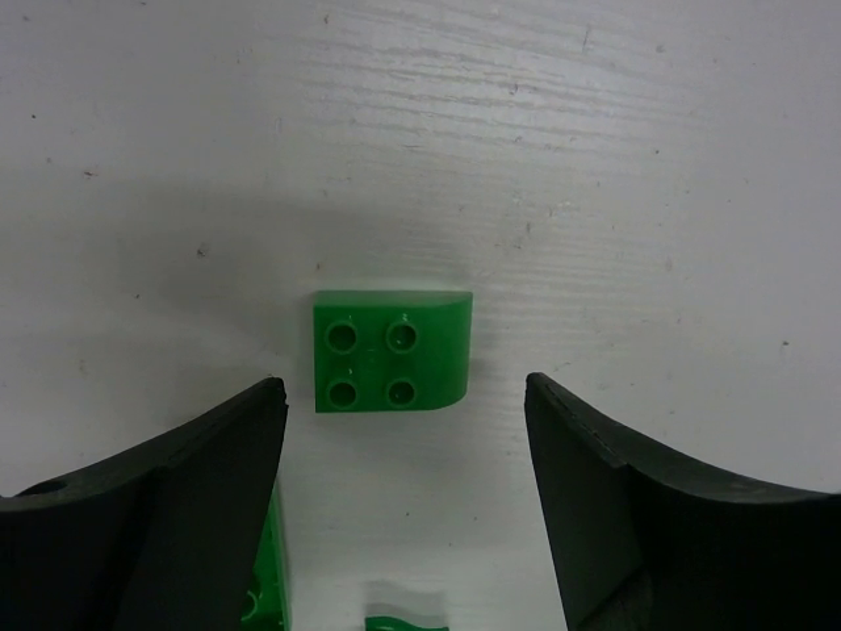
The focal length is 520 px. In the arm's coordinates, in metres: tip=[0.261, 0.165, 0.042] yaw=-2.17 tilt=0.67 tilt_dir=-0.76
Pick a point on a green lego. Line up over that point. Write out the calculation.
Green lego: pixel (392, 349)
Going straight down, the gripper lands at: (405, 386)
Gap right in the image ≈ -0.004 m
Gap up in the image ≈ 0.013 m
Image right, in the arm's axes = (cos(yaw), sin(yaw)) = (cos(-2.17), sin(-2.17)) = (-0.564, -0.826)
Image up, in the arm's axes = (-sin(yaw), cos(yaw)) = (0.826, -0.564)
Move = gap right × image right + gap up × image up = -0.004 × (-0.564, -0.826) + 0.013 × (0.826, -0.564) = (0.013, -0.004) m
Target = tip + move = (0.261, 0.165) + (0.013, -0.004) = (0.274, 0.161) m
Length of the move = √(0.013² + (-0.004)²) = 0.014 m
Lined up before the move (within 0.02 m)? 0.014 < 0.02, so yes
